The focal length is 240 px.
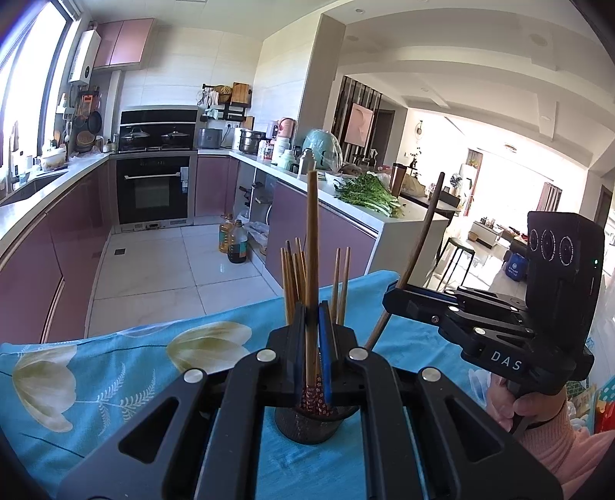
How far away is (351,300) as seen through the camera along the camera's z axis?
478mm

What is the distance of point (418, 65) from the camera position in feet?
5.865

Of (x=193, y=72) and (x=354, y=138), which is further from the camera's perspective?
(x=354, y=138)

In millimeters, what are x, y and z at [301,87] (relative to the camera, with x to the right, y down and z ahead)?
(-68, -1293, 1594)

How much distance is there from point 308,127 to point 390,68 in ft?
5.357

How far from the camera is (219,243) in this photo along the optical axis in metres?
1.945

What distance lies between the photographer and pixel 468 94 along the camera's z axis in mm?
2378

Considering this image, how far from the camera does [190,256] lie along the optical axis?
1.792 m

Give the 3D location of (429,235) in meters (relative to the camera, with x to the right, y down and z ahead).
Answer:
(0.576, -0.064, 1.044)

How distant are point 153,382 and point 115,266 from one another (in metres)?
1.781

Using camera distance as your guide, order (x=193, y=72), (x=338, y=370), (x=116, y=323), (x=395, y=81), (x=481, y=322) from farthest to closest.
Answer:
(x=395, y=81), (x=193, y=72), (x=116, y=323), (x=481, y=322), (x=338, y=370)

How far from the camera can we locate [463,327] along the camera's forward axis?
11.3cm

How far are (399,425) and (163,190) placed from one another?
2435 millimetres

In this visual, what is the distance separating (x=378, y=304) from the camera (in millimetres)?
493

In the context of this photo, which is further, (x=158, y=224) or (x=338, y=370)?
(x=158, y=224)

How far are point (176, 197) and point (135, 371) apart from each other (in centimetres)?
221.9

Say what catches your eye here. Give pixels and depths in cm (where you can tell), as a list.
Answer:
- dark mesh utensil cup (308,425)
- light brown chopstick (312,246): 12.9 cm
- tiled kitchen floor (154,269): 151.4 cm
- blue flowered cloth (115,369)

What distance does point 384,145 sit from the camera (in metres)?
4.225
